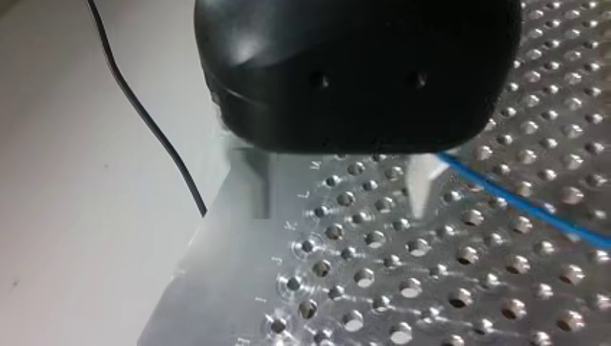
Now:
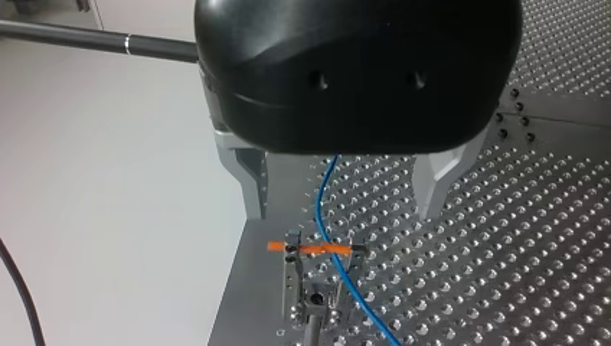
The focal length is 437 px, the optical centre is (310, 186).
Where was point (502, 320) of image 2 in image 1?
out of view
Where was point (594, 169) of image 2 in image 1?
out of view
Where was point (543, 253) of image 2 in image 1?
out of view
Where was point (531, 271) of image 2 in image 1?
out of view
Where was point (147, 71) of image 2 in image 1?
out of view
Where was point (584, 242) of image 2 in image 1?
out of view
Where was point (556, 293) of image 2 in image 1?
out of view
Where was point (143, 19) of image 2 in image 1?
out of view
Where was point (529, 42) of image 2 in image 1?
out of view
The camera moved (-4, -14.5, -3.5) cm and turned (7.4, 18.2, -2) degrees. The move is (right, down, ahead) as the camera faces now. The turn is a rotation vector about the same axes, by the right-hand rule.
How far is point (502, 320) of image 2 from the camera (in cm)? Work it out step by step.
In image 1: out of view, so can't triangulate
Depth by eye ≈ 33.7 cm
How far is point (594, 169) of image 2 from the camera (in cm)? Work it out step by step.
In image 1: out of view, so can't triangulate
Depth by eye ≈ 46.8 cm
